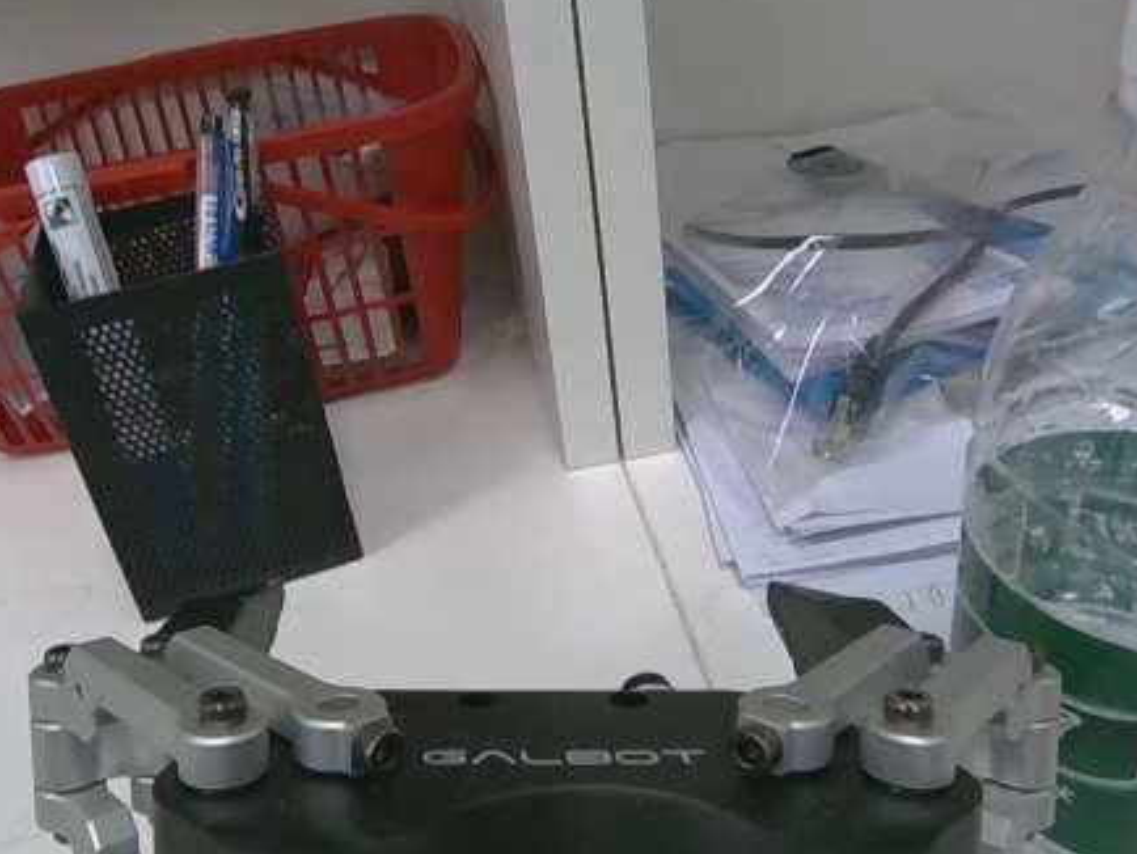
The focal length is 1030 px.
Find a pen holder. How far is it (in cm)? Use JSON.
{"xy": [195, 423], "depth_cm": 29.4}
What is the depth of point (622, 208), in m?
0.31
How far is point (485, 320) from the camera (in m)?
0.46
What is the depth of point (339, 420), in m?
0.41
